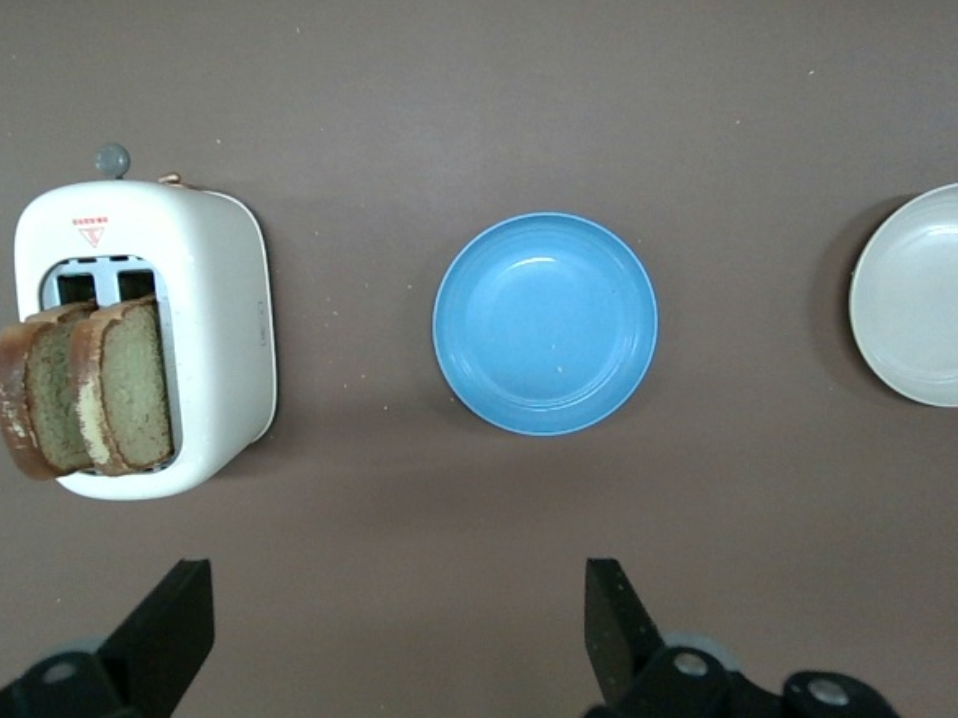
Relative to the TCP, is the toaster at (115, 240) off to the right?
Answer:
No.
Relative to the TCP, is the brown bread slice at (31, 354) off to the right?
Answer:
No.
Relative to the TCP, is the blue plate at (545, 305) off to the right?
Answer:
Yes.
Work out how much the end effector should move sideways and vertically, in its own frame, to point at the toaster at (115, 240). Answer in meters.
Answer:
Left: 0.208 m, up: 0.102 m.
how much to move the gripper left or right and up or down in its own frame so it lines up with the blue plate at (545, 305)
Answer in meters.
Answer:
Right: 0.104 m, up: 0.052 m.
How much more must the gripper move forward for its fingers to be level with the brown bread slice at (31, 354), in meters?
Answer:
0.203 m.
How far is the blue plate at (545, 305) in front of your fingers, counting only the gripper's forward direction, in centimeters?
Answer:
41.6 cm.
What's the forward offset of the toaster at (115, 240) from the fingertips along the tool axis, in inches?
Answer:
10.4 in.
